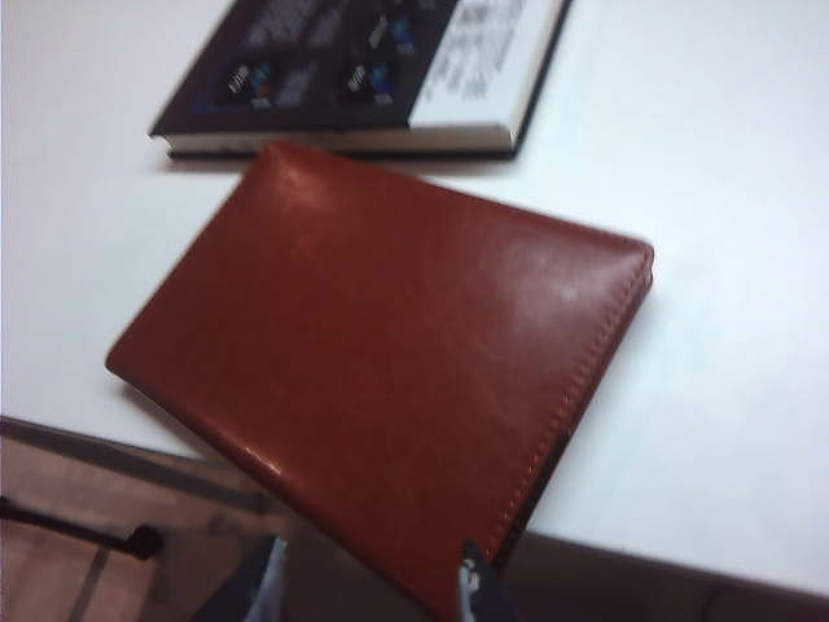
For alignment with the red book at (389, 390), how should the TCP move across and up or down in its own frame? 0.6 centimeters to the left; 6.1 centimeters down
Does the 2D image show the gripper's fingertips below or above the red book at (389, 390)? below
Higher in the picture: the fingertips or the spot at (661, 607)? the fingertips
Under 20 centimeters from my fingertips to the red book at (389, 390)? yes
